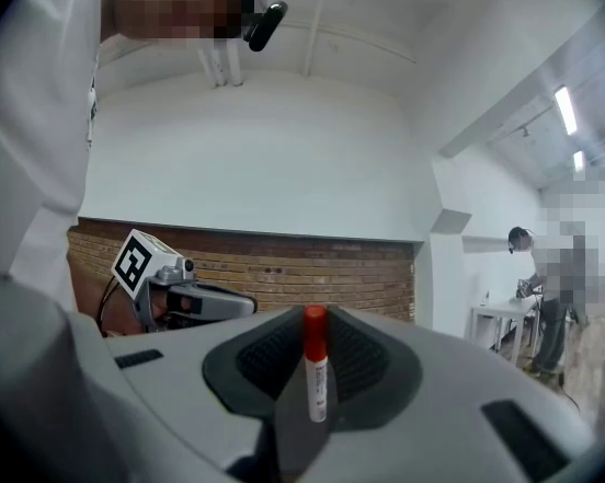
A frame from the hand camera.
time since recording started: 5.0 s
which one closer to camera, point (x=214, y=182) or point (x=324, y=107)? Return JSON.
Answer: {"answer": "point (x=214, y=182)"}
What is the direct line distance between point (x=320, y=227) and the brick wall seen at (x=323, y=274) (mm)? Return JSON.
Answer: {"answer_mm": 331}
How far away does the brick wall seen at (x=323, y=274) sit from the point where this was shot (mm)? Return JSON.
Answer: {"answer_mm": 1115}
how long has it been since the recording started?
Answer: it's been 5.0 s since the recording started.
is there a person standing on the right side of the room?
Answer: yes, someone is standing over on the right by a white table.
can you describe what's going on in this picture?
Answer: a gripper is holding a red and white marker in a room with white upper walls and a brick section below. another gripper device with a black and white square tag on it is off to the left. on the right, a person stands near a white table under bright ceiling lights.
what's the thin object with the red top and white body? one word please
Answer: marker
